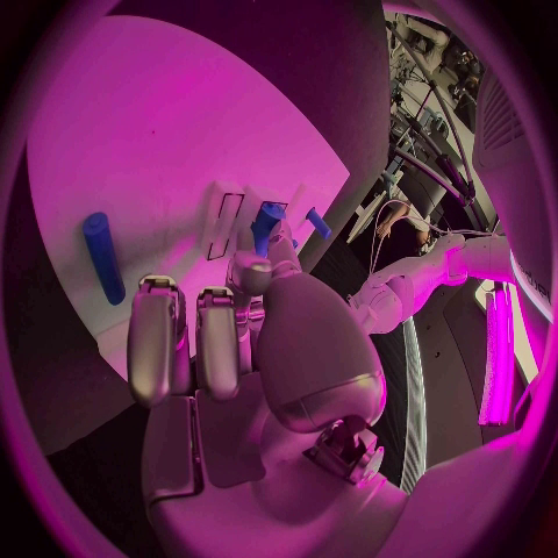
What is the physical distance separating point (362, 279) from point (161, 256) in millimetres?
2432

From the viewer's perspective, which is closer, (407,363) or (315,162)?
(315,162)

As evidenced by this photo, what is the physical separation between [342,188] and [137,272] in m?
0.363

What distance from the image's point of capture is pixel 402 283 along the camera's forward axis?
0.287 metres

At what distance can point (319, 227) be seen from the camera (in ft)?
0.749

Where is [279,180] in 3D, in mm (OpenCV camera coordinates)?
(5, -79, 146)

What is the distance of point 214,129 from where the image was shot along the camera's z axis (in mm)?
72

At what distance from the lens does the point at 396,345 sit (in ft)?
6.052

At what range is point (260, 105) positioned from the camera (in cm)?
7.9

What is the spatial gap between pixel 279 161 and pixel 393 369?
2275 mm

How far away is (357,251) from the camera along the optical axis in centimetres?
237.9

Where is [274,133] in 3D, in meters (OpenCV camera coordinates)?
(0.000, -0.091, 0.102)

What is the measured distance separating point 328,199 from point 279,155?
18.6cm

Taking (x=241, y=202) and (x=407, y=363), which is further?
(x=407, y=363)

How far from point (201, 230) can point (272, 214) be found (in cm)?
6.0

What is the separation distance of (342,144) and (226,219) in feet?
0.627

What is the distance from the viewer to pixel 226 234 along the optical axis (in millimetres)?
127

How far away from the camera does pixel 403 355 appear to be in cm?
184.5

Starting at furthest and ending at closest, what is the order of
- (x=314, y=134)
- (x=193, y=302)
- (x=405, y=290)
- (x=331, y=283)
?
1. (x=331, y=283)
2. (x=405, y=290)
3. (x=193, y=302)
4. (x=314, y=134)

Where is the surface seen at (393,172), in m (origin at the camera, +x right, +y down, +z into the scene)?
(0.953, -0.684, 0.931)

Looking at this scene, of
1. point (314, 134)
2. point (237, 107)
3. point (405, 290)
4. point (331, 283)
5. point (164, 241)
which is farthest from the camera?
point (331, 283)

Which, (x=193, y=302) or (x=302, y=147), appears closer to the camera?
(x=302, y=147)

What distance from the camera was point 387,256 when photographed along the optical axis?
2346 mm
